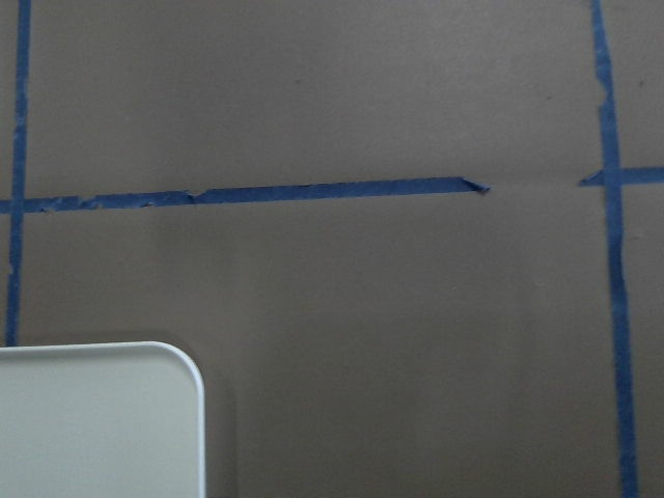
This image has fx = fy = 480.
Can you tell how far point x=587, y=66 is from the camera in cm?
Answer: The image puts point x=587, y=66 at a depth of 30.4 centimeters.
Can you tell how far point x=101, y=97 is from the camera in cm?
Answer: The image puts point x=101, y=97 at a depth of 34.1 centimeters.
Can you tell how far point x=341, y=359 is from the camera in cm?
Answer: The image puts point x=341, y=359 at a depth of 30.5 centimeters.
